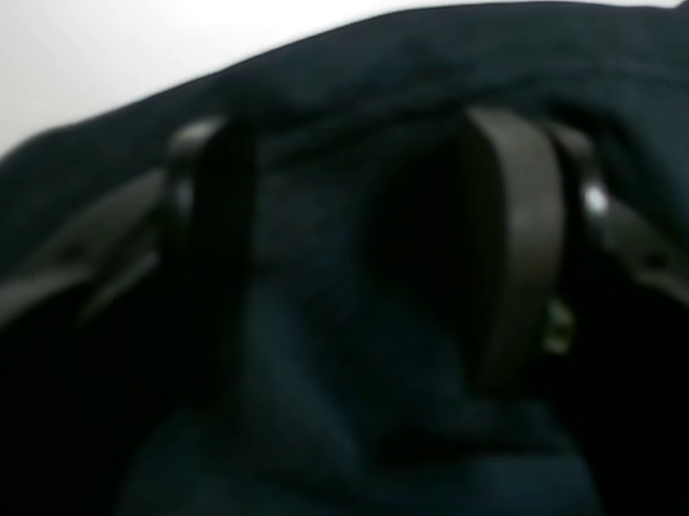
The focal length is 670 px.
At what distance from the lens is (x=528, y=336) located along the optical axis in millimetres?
92

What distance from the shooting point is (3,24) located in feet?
0.386

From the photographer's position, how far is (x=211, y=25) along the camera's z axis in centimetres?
12.6

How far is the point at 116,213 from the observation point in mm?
91

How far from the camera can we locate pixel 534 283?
0.088 m

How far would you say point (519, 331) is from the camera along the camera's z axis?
92mm

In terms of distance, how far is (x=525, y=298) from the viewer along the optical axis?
3.50 inches

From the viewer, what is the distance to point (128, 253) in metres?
0.086
